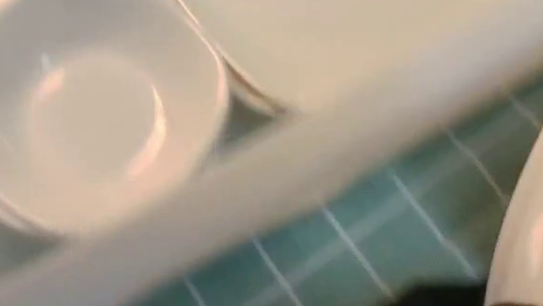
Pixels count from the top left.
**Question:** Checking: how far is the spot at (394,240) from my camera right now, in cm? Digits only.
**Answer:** 42.2

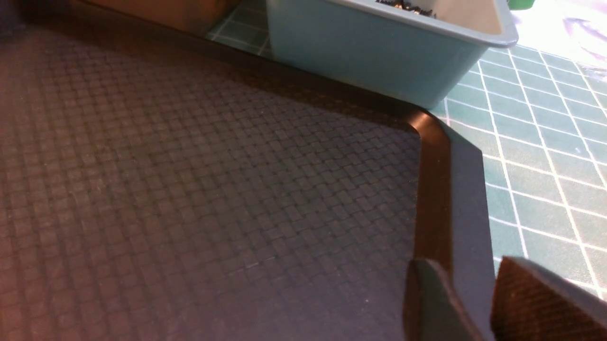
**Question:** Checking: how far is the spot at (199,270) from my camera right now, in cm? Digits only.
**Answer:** 23.4

